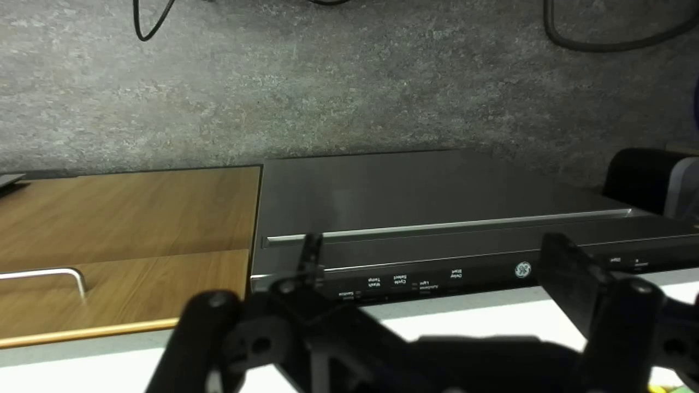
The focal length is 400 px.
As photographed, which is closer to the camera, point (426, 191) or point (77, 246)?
point (77, 246)

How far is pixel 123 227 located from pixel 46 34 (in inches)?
25.61

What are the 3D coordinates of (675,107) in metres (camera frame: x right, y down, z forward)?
(1.102, -0.311, 1.368)

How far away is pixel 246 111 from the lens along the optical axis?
3.651 feet

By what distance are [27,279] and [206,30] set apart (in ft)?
2.53

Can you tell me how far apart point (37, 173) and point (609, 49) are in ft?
5.57

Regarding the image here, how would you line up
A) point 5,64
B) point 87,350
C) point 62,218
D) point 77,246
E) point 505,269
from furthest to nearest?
point 5,64
point 62,218
point 77,246
point 505,269
point 87,350

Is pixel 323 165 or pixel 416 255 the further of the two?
pixel 323 165

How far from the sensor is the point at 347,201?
695 millimetres

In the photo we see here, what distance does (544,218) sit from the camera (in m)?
0.59

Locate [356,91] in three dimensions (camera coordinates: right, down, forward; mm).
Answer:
(14, -307, 1150)

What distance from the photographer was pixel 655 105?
1.35 meters

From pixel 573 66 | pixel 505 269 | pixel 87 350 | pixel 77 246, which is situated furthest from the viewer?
pixel 573 66

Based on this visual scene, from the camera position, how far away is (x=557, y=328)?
0.43 m

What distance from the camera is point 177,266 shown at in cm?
49.6

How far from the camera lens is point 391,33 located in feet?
3.67

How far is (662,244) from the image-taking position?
1.648ft

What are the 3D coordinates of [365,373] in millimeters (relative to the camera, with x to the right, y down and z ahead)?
(3, 35, 80)

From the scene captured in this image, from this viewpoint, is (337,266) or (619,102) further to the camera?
(619,102)

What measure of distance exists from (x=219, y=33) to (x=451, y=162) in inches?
26.94

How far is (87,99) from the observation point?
1.04m

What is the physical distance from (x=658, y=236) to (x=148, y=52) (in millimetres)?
1130

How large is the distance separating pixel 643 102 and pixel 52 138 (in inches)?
70.37
